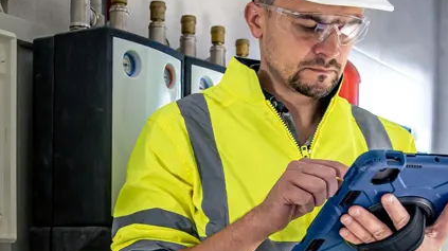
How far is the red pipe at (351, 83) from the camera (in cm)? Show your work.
Edges: (352, 64), (348, 102)
Actual size ~ 11.8 cm
Size in pixels = sqrt((352 - 348)**2 + (102 - 64)**2) = 38 px
Focal length ~ 720 px
Depth = focal length * actual size / size in pixels = 720 * 11.8 / 38 = 223.6 cm
